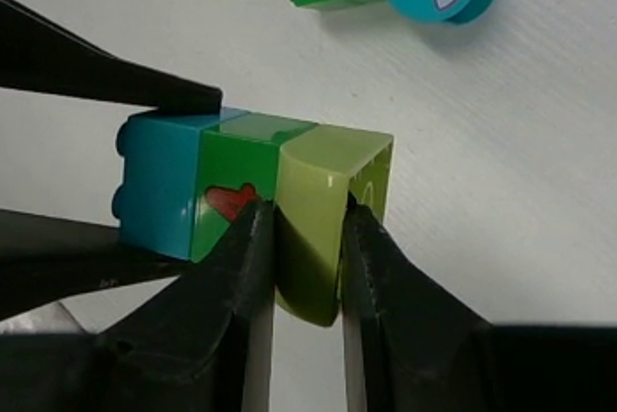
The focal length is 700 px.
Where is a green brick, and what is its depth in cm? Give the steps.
Location: (238, 153)
Opposite edges: (191, 250), (265, 116)
Span in pixels = √((265 − 191)² + (250 − 116)²) = 153 px
Real span ≈ 3.6 cm
Depth = focal length × real span / span in pixels = 700 × 3.6 / 153 = 16.5 cm
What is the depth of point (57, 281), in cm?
14.6
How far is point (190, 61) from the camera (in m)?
0.35
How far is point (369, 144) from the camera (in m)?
0.15
